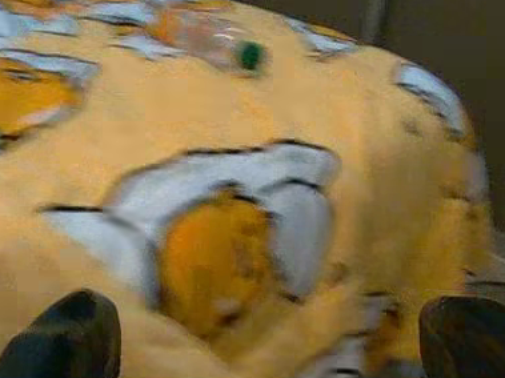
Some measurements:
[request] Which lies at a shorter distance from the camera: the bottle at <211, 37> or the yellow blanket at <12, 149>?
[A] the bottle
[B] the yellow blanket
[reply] B
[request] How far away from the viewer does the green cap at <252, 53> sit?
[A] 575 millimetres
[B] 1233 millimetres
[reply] A
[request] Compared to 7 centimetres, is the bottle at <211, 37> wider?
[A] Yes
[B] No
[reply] B
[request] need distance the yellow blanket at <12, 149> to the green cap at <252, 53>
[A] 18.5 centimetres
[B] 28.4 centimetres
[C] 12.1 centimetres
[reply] B
